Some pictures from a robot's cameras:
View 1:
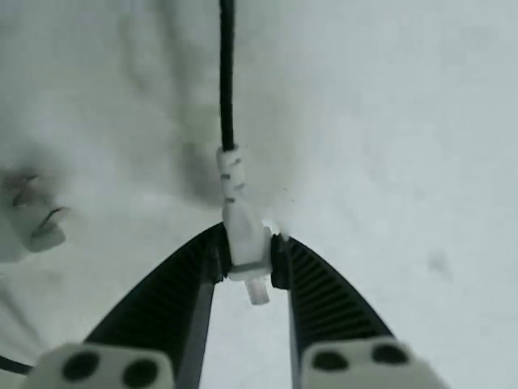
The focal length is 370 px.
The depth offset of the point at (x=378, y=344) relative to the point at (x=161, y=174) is -2 inches.
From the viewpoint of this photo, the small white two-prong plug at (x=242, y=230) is 5 inches away.
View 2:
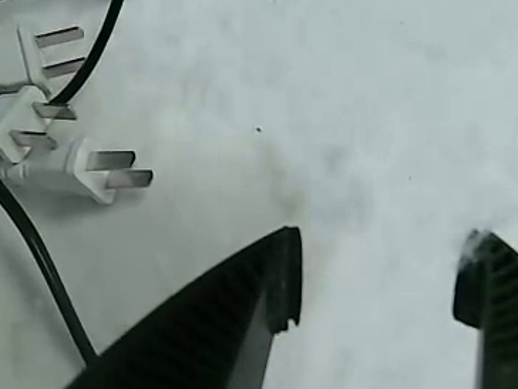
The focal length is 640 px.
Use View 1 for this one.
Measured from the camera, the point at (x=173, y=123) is 5 inches away.
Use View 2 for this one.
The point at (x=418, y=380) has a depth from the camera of 7 inches.
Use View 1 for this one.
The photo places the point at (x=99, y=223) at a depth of 5 inches.
